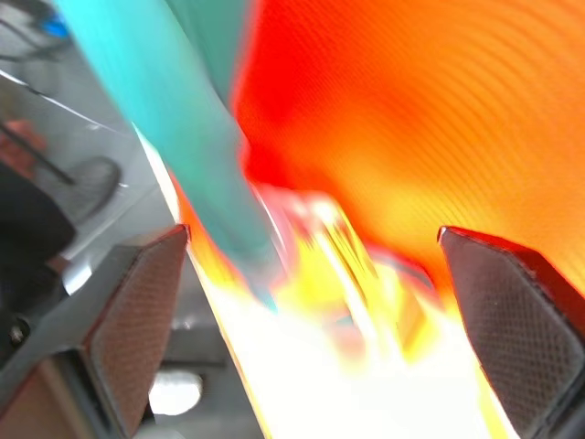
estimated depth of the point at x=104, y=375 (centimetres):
6.2
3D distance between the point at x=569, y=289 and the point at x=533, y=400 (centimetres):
2.2
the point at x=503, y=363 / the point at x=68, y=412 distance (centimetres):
8.4
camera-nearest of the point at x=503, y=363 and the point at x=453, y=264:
point at x=503, y=363
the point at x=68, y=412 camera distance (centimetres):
5.8
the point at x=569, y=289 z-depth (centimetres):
6.4
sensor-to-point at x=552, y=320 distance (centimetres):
6.1
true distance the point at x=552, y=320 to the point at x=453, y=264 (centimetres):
3.8
